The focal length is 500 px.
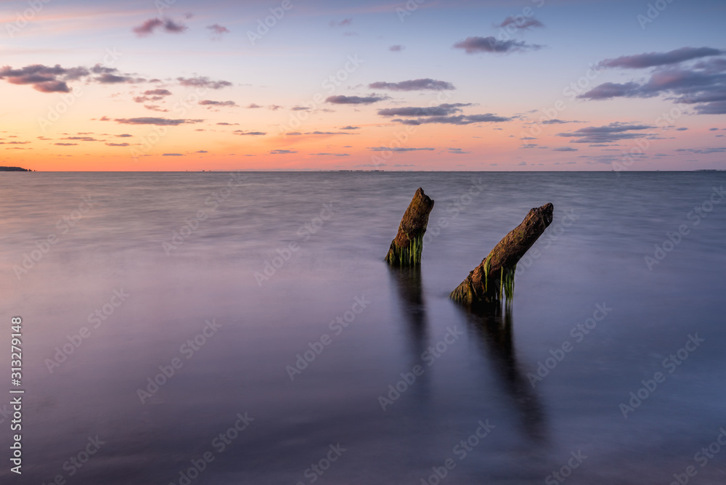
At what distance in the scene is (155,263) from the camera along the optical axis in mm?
16422

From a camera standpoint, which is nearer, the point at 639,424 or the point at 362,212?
the point at 639,424

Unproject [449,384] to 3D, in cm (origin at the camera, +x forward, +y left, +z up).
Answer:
(766, -132, -216)

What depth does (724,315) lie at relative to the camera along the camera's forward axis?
36.4 feet

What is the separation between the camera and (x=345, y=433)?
6.09 m

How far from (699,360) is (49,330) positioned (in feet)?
39.1

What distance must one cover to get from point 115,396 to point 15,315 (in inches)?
219

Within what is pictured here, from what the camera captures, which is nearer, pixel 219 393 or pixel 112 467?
pixel 112 467

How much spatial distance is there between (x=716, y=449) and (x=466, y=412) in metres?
2.82

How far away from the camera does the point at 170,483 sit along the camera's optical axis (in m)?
5.18

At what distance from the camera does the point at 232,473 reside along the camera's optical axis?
17.5 feet

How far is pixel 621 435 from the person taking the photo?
19.8ft

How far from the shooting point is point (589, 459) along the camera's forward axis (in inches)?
219

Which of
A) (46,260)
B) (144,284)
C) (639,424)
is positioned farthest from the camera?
(46,260)

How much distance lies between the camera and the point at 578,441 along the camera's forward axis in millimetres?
5922

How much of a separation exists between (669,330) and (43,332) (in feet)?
40.5

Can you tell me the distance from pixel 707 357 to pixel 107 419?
31.1 ft

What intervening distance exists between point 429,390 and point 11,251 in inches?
736

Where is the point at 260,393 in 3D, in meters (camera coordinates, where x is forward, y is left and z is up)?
(7.20, 1.47, -2.15)

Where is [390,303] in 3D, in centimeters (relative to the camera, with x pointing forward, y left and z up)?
(1190, -66, -145)

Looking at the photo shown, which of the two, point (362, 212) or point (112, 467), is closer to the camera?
point (112, 467)

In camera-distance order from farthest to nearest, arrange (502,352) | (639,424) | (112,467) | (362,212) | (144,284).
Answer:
(362,212) → (144,284) → (502,352) → (639,424) → (112,467)

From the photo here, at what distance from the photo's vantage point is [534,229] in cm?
1013
